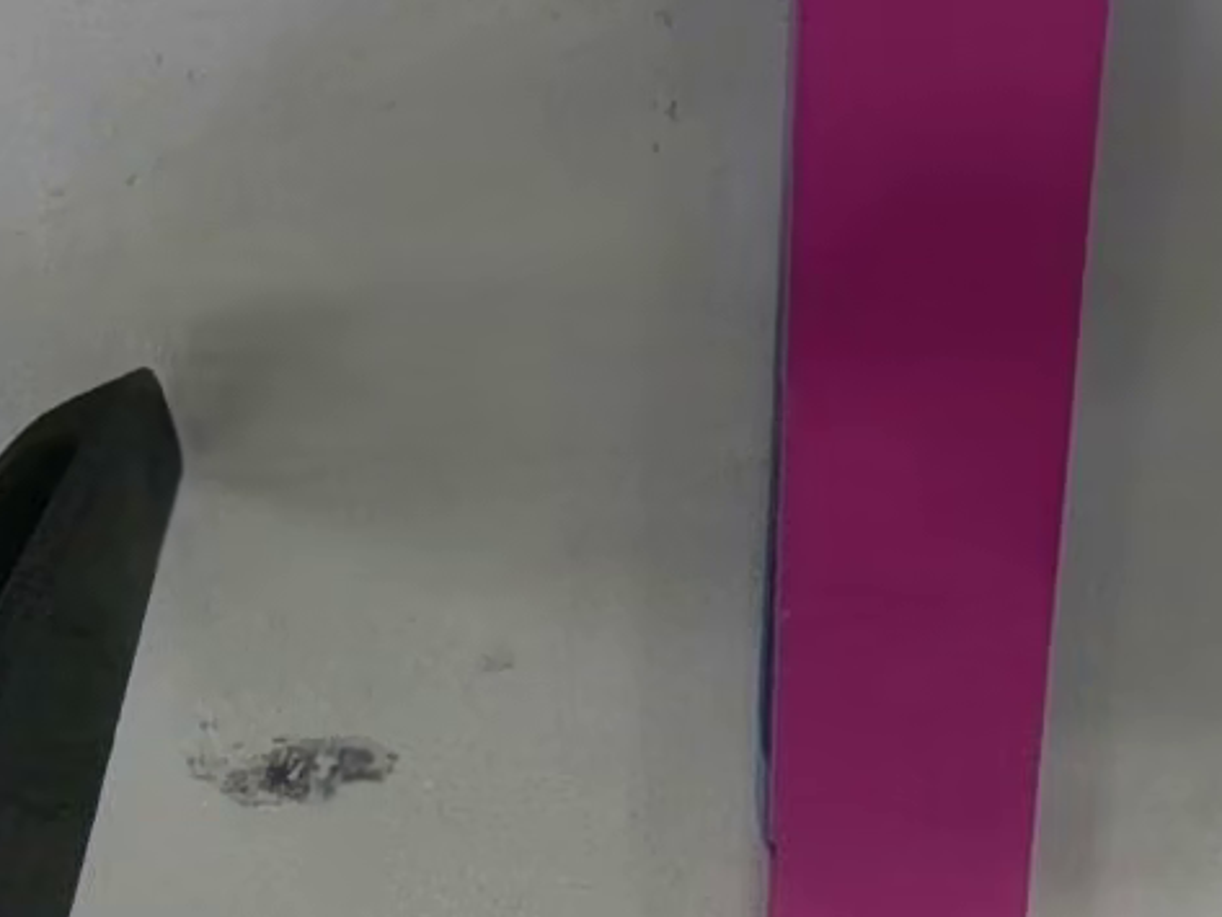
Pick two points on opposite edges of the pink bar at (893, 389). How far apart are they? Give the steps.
Physical span ≈ 2.0 cm
Opposite edges: (778, 385), (1073, 397)
Apparent span = √((1073 - 778)² + (397 - 385)²) = 295 px
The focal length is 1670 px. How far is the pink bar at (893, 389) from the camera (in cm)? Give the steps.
Distance from the camera = focal length × physical span / apparent span = 1670 × 2.0 / 295 = 11.3 cm
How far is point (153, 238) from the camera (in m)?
0.125
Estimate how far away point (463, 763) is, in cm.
13.8
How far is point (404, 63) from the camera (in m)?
0.121
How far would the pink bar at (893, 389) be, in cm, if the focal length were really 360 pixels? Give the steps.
Distance from the camera = focal length × physical span / apparent span = 360 × 2.0 / 295 = 2.4 cm
